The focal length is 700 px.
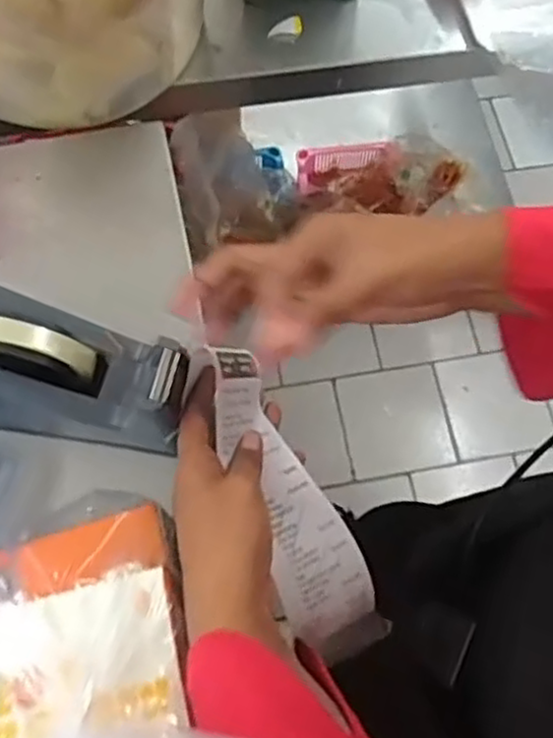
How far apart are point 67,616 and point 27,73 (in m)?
0.375

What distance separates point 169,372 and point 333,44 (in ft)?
1.219

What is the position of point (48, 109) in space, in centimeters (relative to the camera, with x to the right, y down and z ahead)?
(-18.5, -21.2, 54.9)

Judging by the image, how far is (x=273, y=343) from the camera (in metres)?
0.319

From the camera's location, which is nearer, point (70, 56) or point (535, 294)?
point (535, 294)

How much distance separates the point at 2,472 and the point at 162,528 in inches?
6.07

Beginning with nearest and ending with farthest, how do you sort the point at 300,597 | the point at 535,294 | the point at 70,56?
the point at 535,294 → the point at 300,597 → the point at 70,56

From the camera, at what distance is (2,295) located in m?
0.439

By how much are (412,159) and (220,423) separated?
93.5 centimetres

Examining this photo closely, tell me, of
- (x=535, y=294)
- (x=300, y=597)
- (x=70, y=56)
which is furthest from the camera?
(x=70, y=56)

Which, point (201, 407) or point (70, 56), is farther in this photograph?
point (70, 56)

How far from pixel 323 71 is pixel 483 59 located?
145mm

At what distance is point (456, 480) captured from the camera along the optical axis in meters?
1.270

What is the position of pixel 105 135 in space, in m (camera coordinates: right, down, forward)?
(-0.144, -0.199, 0.574)

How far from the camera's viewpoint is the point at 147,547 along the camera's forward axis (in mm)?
413

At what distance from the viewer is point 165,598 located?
0.371 meters

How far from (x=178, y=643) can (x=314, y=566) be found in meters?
0.092

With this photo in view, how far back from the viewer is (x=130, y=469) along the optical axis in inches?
22.47

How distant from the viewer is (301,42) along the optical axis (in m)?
0.610

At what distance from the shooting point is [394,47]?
0.603m

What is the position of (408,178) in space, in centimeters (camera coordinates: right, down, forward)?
(22.9, -33.5, 119.4)

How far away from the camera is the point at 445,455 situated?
129.3cm
